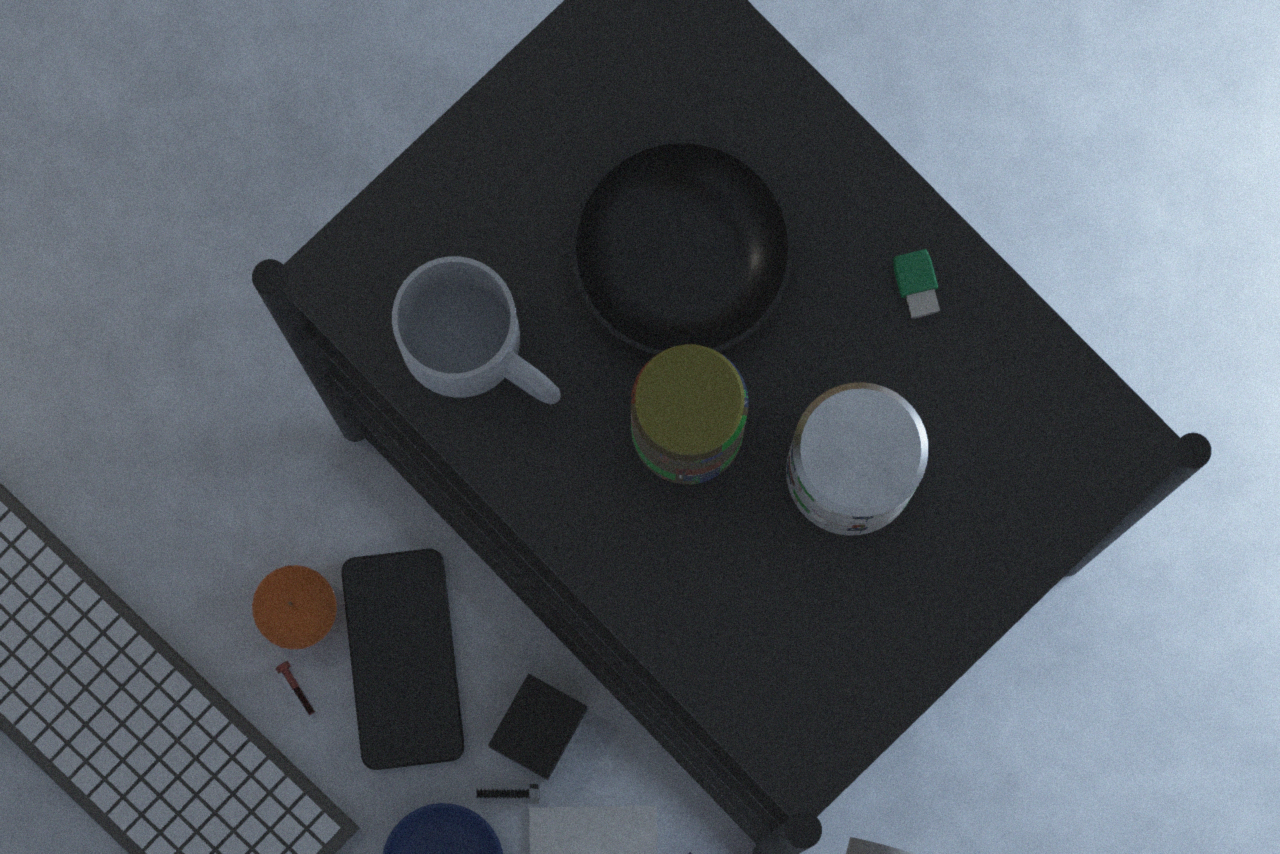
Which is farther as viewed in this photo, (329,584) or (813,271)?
(329,584)

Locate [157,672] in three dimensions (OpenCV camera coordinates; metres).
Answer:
(-0.355, 0.181, 2.949)

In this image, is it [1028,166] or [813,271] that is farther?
[1028,166]

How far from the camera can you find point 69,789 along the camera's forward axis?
2.941m

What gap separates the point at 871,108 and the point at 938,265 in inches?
28.65

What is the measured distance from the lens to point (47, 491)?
2983mm

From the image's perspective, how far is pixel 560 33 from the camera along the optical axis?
2.324m

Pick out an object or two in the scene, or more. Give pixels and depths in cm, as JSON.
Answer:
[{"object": "mug", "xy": [463, 331], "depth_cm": 229.8}, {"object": "can", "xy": [856, 458], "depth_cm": 218.1}]

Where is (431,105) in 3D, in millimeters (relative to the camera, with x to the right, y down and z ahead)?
(-157, -242, 3020)

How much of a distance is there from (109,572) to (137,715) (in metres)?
0.111

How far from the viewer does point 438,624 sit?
2.962m

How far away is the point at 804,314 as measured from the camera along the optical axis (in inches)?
90.66

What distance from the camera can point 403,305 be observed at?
225.0 cm

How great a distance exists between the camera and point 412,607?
116.67 inches

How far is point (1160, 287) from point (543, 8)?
0.510m

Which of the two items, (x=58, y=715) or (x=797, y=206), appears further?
(x=58, y=715)

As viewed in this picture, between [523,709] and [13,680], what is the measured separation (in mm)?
377

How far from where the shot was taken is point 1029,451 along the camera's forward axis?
229.3 cm
